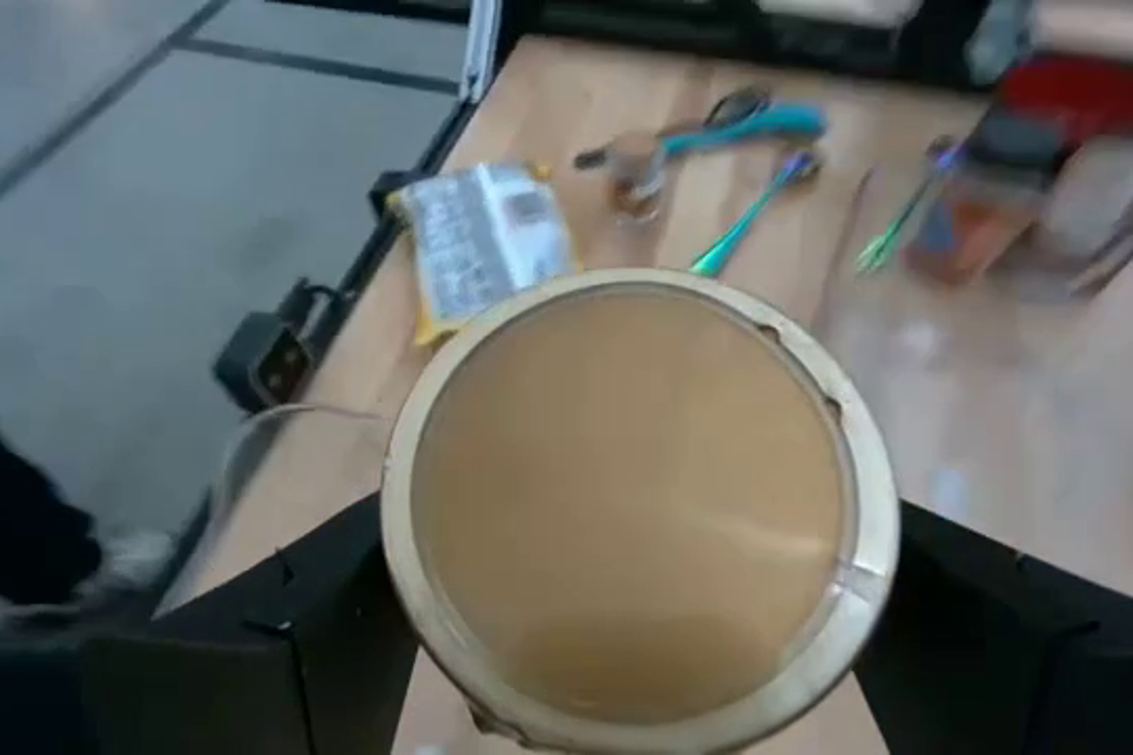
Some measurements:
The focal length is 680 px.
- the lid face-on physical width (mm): 50
